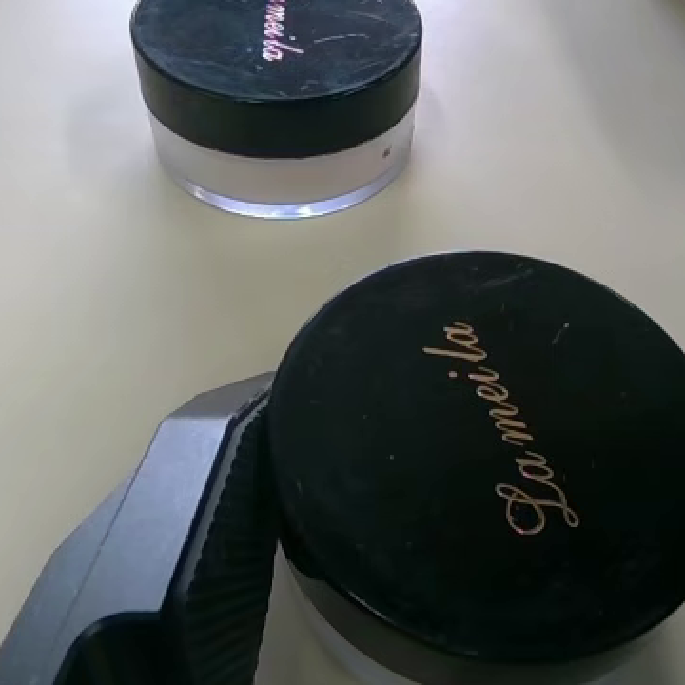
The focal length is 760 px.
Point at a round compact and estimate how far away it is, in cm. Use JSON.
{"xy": [278, 58], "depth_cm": 13.1}
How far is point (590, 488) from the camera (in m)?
0.075
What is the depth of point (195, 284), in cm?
12.9
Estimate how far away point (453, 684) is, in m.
0.072
